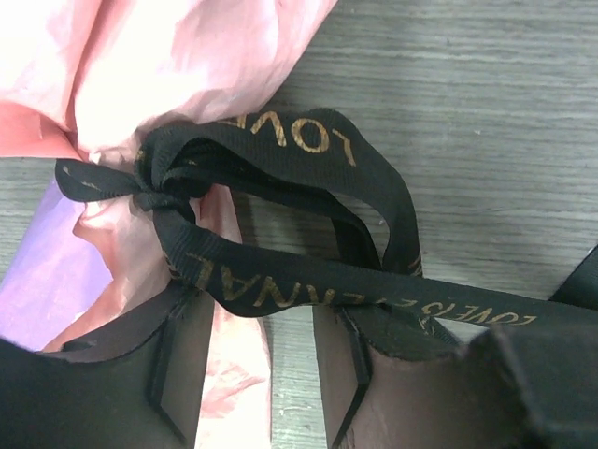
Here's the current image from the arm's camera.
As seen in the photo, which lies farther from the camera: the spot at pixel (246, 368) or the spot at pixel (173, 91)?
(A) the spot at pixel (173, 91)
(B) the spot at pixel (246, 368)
B
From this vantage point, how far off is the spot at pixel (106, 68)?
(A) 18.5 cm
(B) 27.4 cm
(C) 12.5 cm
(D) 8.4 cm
D
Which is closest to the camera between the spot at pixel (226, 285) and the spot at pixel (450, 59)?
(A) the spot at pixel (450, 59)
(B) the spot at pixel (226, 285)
B
